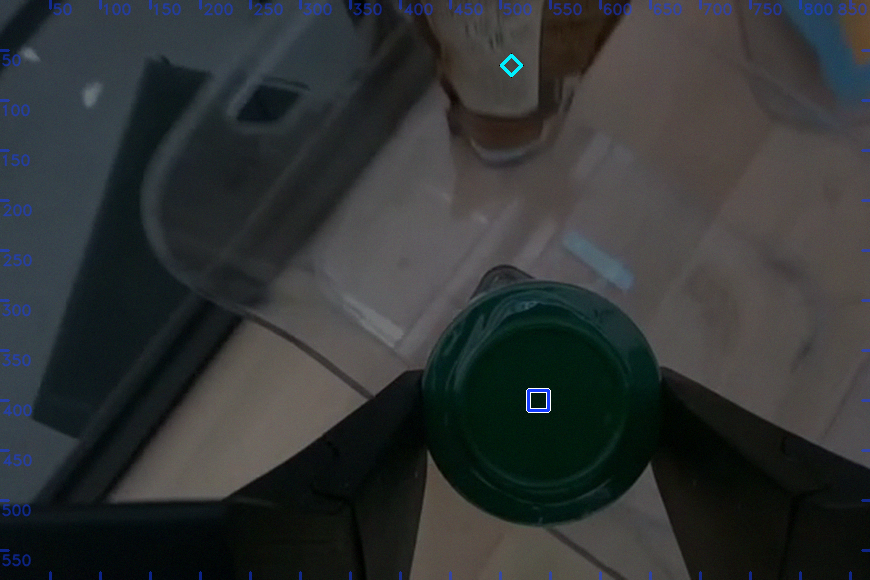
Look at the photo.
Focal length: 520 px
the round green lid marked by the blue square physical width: 4.1 centimetres.
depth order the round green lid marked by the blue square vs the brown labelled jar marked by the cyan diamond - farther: The brown labelled jar.
